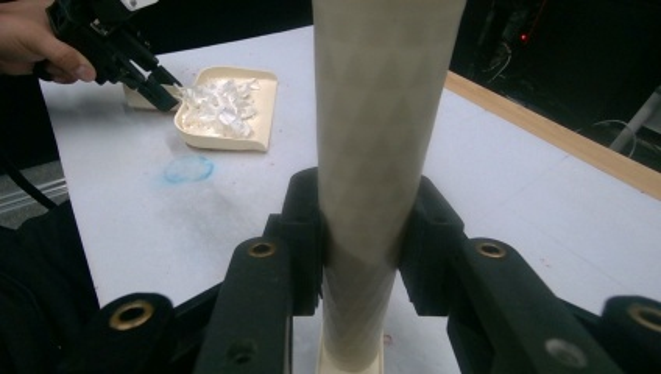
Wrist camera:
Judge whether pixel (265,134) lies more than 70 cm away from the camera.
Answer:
No.
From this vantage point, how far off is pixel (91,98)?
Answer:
43.4 cm.
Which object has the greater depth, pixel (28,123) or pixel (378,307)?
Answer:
Pixel (28,123).
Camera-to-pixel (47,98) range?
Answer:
42.9 cm.
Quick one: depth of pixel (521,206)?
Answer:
34.1 cm.
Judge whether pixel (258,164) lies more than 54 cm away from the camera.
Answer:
No.
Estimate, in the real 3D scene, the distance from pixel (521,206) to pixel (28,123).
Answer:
154.9 cm.
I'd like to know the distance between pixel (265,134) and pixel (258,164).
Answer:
4.8 cm.
